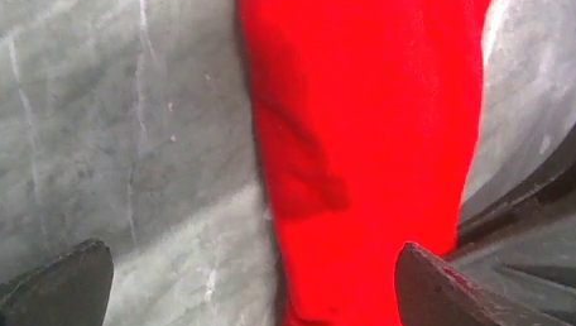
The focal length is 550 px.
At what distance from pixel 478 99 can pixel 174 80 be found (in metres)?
0.113

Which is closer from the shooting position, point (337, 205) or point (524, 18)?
point (337, 205)

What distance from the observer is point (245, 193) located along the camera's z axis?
0.176 metres

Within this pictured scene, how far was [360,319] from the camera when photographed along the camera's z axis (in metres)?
0.195

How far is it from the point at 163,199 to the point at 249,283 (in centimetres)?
5.0

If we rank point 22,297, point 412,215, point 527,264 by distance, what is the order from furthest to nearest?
point 527,264 → point 412,215 → point 22,297

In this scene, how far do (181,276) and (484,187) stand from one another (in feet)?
0.538

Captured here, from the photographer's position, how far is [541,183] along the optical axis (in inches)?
9.22

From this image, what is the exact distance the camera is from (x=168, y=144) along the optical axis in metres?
0.153

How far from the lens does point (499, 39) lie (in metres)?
0.238

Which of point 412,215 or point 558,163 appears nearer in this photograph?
point 412,215

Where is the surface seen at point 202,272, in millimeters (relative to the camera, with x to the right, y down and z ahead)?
(-28, 35, 175)

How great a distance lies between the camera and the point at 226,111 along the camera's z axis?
0.532 ft

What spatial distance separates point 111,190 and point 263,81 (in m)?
0.052

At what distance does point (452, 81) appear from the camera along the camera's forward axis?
0.190 m

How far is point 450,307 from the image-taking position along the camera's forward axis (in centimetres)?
10.1

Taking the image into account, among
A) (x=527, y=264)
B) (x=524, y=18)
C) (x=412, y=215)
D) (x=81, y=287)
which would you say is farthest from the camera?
(x=524, y=18)

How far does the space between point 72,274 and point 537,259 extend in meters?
0.176

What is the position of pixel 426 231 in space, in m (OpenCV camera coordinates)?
(0.051, 0.026, 0.204)

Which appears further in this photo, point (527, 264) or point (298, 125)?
point (527, 264)

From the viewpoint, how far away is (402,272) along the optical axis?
0.137 meters

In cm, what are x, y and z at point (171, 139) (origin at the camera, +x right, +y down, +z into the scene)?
(-3.3, -0.7, 15.4)

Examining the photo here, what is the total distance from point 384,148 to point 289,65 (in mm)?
45
